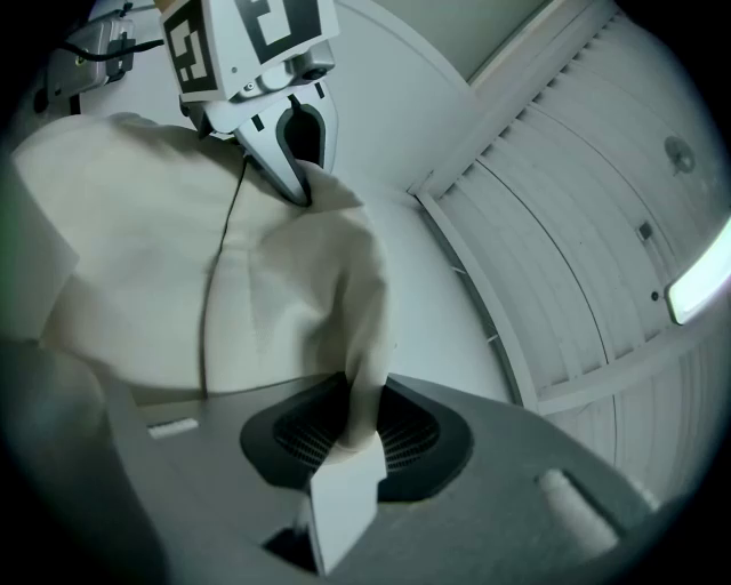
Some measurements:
Q1. Looking at this photo, what's the depth of the point at 418,133, in m?
A1. 1.005 meters

Q2. What's the depth of the point at 424,264 in this frame, in m?
A2. 1.063 meters

Q3. How far off is the point at 423,287 from whoever took this picture, in m?
A3. 0.922 meters

Q4. Please report the distance between the lens and the point at 441,138. Use m.
A4. 1.051 meters

Q5. From where this photo was taken, how far away is the point at 474,237, in m?
A5. 1.250 meters

Q6. Estimate depth: the point at 398,207. Use m.
A6. 1.359 meters

